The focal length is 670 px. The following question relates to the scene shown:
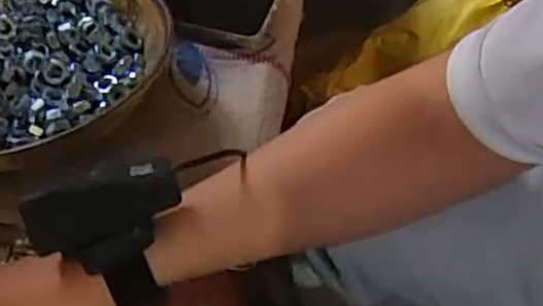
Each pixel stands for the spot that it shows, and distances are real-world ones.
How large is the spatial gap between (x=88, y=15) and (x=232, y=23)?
125mm

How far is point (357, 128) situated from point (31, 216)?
165 mm

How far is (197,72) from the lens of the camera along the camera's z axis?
500 mm

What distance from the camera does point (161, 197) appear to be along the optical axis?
1.054ft

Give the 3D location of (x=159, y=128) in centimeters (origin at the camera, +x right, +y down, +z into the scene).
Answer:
(-7.6, -1.8, 46.0)

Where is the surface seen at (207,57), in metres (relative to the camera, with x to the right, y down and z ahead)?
(-0.048, -0.073, 0.505)

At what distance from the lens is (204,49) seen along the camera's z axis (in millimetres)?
509

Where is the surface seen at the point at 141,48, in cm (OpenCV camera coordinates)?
(-9.0, -7.3, 46.8)

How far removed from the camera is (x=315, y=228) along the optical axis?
1.205 ft

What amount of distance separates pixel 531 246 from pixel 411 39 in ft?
1.463

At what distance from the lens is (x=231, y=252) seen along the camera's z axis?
0.366m

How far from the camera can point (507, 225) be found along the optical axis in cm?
40.5

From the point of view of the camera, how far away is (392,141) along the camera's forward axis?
0.353m

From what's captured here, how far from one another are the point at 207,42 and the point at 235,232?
0.650ft

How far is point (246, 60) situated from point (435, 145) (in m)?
0.196

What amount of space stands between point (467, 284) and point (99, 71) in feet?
0.915

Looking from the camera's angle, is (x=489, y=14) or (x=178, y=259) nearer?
(x=178, y=259)

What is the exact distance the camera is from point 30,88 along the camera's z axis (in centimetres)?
45.9

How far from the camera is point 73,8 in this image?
0.484m
